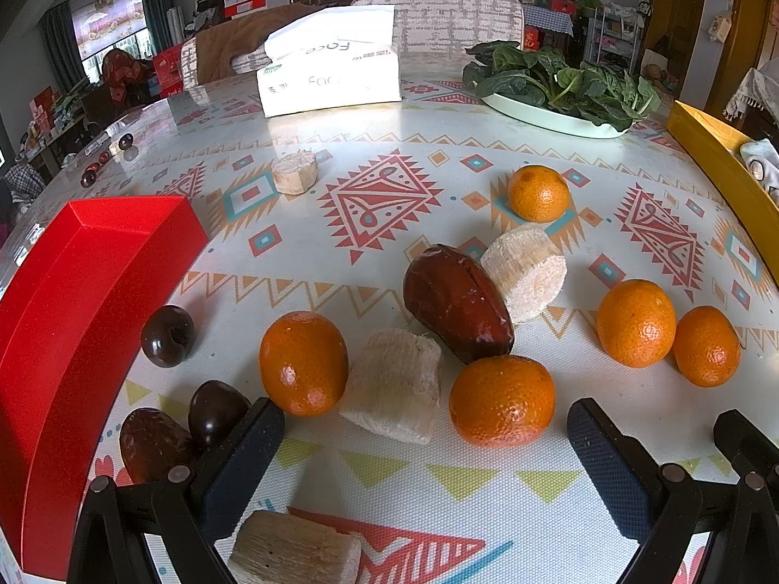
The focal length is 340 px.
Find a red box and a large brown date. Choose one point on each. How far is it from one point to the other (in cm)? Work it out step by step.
Red box: at (532, 35), depth ≈ 137.5 cm
Large brown date: at (450, 293), depth ≈ 10.8 cm
Difference in the image plane ≈ 161.9 cm
Depth difference = 137.5 - 10.8 = 126.7 cm
Total distance = √(difference in the image plane² + depth difference²) = √(161.9² + 126.7²) = 205.6 cm
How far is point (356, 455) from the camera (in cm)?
10.2
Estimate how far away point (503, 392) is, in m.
0.085
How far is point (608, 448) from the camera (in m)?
0.076
